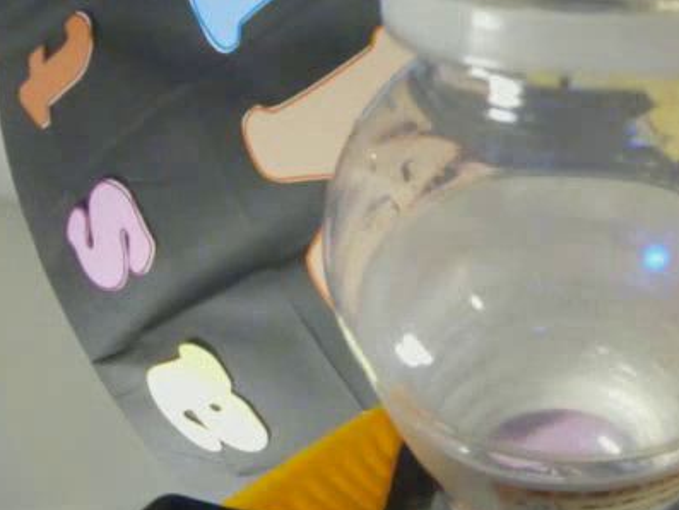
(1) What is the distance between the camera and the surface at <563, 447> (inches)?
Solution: 2.6 inches
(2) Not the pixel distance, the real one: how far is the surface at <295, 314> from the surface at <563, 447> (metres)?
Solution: 0.818 metres
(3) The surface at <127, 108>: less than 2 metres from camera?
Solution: yep
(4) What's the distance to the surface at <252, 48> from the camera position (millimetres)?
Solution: 842 millimetres
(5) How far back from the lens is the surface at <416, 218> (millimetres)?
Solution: 68 millimetres
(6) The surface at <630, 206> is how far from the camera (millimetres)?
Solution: 54 millimetres
